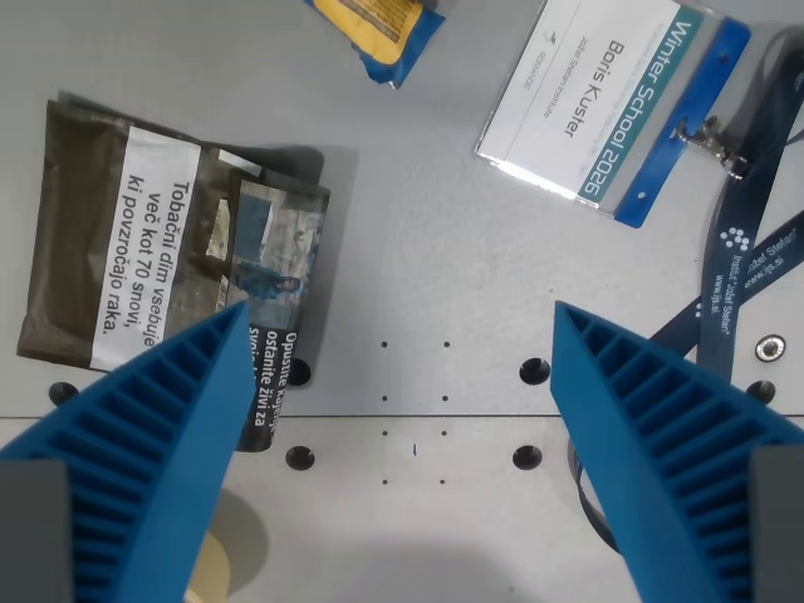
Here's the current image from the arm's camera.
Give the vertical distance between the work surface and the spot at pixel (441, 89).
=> 0.0 centimetres
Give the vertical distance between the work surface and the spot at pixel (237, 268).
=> 2.4 centimetres
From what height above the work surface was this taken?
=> 38.9 centimetres
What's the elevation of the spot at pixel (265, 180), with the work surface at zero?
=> 1.5 centimetres
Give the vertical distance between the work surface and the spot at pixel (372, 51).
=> 2.7 centimetres
